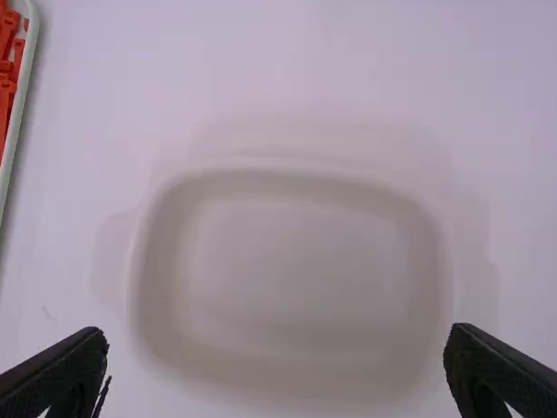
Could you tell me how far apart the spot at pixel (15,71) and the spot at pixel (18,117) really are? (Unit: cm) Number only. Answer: 3.8
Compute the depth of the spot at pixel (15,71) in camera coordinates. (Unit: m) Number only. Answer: 0.274
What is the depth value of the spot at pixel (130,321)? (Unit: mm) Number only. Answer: 212
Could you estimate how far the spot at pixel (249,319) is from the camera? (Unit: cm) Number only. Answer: 24.5
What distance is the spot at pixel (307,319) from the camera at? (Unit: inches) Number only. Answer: 9.5
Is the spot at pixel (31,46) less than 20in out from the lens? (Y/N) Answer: Y.
